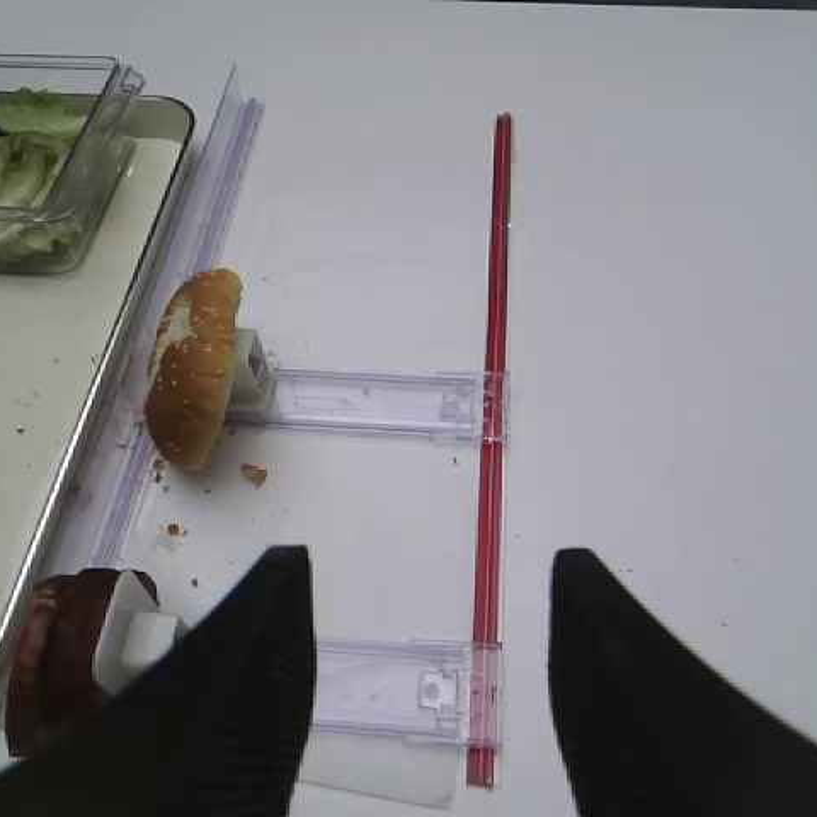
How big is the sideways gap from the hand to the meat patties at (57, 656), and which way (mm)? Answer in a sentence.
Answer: The left-right offset of the meat patties at (57, 656) with respect to the end effector is 125 mm left.
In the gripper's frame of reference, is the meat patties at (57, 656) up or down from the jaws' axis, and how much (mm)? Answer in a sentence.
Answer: The gripper's vertical error to the meat patties at (57, 656), expressed in its own frame, is 115 mm down.
